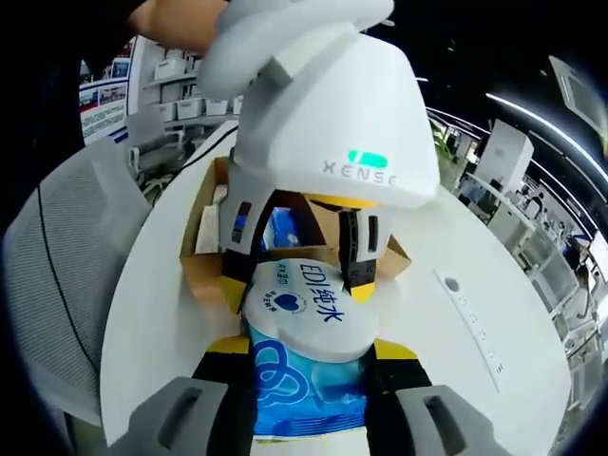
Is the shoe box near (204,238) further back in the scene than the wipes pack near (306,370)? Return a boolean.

true

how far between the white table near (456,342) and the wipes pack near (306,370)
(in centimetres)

29.8

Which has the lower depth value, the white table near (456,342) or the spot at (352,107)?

spot at (352,107)

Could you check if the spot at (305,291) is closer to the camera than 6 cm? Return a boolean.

false

